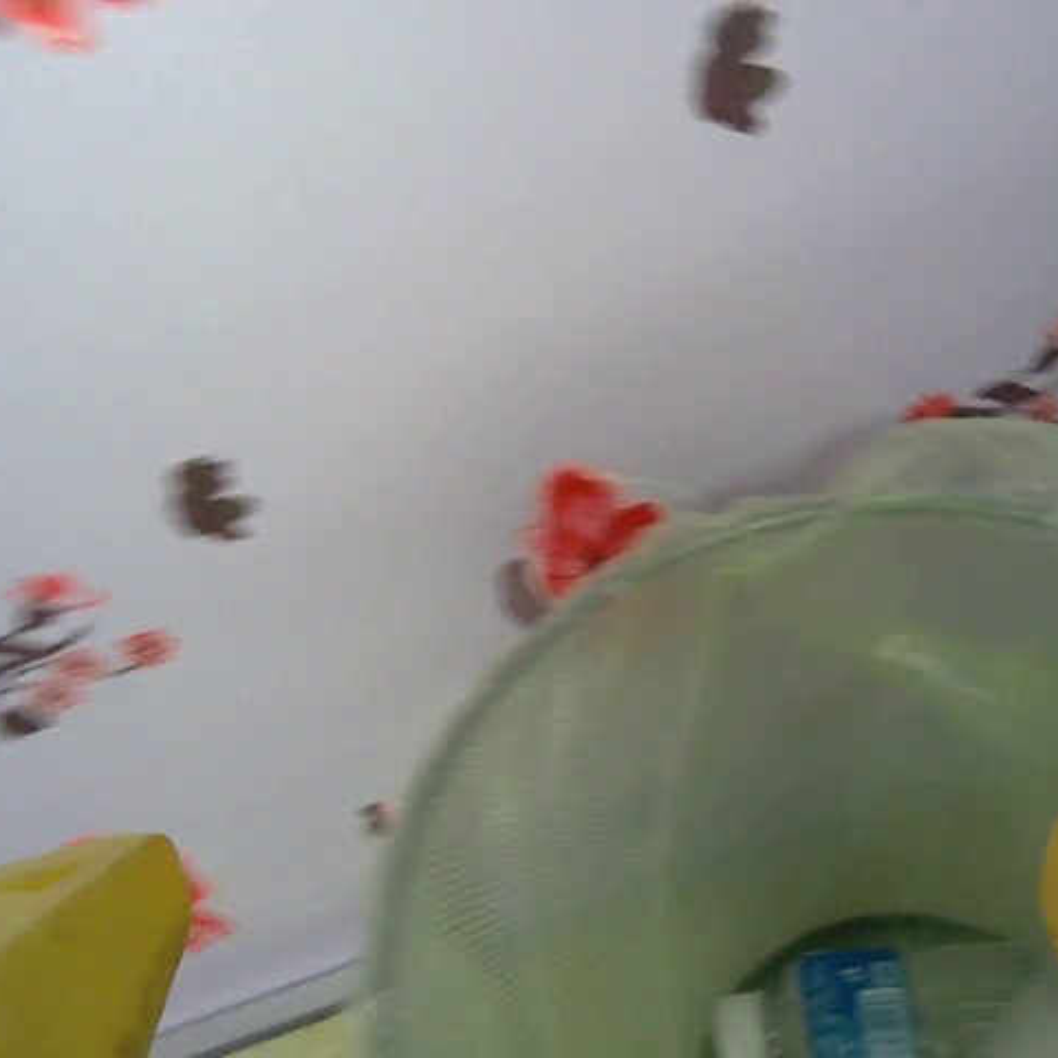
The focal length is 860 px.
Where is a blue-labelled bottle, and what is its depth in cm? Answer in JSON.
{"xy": [836, 995], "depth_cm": 40.7}
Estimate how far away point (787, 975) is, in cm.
42.1
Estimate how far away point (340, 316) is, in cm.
32.9
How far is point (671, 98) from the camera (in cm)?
30.7
